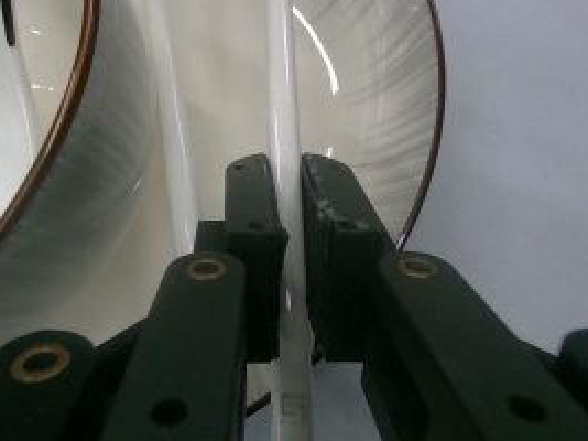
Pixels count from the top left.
Say whether the surface at (569, 261) sits closer to the lens than the surface at (254, 201) does. Answer: No.
The surface at (415, 435) is how far from the camera? Answer: 7.0 cm.
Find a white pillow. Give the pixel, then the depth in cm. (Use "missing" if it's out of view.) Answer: missing
